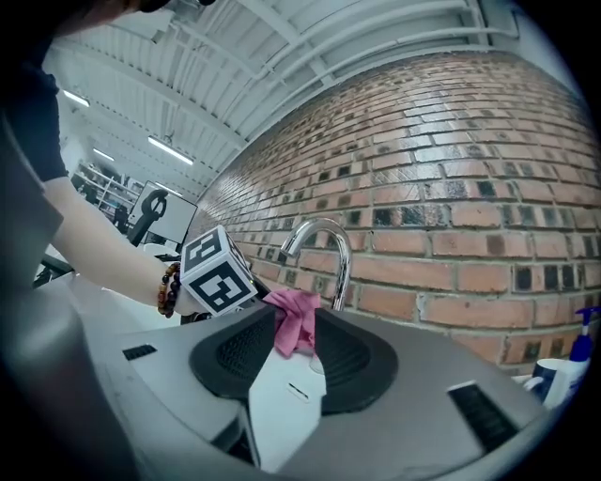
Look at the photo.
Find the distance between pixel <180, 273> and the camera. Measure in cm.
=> 12.8
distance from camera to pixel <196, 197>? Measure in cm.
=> 439.0
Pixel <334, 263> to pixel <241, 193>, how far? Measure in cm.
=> 95.5
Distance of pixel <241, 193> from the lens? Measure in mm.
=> 1031
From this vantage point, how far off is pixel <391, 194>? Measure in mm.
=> 304
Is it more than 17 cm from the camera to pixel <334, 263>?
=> Yes.
